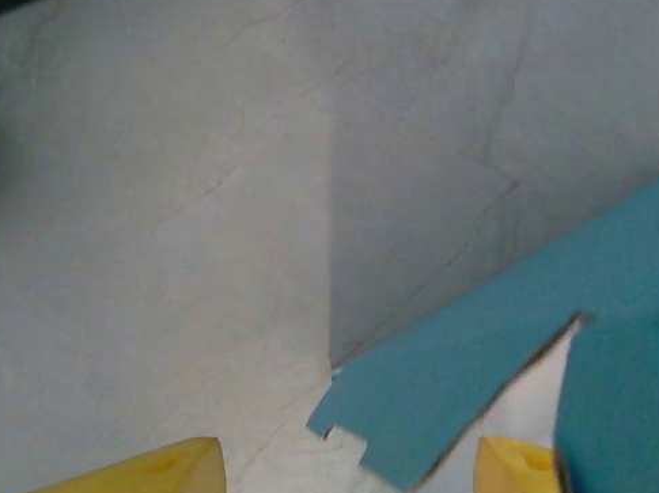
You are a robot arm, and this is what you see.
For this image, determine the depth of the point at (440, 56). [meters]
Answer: 0.225
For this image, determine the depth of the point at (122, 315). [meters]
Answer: 0.186
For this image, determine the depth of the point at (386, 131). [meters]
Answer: 0.216
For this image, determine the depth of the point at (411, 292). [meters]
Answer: 0.213
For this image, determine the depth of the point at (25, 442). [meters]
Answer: 0.175
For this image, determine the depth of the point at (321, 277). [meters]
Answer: 0.204
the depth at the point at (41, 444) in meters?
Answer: 0.176
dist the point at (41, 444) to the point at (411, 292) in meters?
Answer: 0.142
